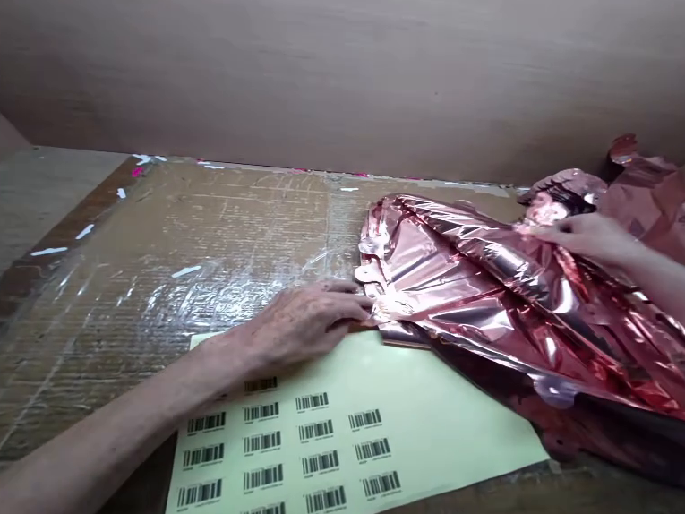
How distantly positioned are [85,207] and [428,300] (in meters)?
0.491

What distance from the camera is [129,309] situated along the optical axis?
1.012 feet

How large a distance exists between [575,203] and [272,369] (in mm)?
558

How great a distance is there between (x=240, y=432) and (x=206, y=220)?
0.319 meters

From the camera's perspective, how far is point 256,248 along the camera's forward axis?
380mm

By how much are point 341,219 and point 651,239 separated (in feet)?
1.668

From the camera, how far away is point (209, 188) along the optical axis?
0.444 m

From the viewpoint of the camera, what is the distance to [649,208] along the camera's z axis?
44.2 centimetres

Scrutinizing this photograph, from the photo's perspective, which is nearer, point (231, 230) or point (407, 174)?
point (231, 230)

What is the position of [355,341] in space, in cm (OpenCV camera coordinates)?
(1.5, 11.7, 30.6)

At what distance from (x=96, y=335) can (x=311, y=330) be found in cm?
21.6

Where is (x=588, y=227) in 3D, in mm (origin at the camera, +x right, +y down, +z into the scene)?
(298, -49, 327)

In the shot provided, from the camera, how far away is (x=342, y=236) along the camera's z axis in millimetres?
413

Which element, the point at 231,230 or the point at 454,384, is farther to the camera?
the point at 231,230

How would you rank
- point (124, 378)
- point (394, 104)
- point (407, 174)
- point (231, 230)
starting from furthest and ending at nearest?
1. point (407, 174)
2. point (394, 104)
3. point (231, 230)
4. point (124, 378)

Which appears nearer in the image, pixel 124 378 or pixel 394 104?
pixel 124 378

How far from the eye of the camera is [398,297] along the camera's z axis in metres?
0.338

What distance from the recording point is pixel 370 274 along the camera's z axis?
1.164 feet

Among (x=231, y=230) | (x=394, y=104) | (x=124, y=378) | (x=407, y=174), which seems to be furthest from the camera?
(x=407, y=174)

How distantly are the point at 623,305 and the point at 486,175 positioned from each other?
0.387m

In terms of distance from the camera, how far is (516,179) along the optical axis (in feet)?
1.832

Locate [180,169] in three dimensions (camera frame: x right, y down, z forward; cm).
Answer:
(-26.6, -19.3, 46.6)

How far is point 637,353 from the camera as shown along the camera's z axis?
27.8 cm
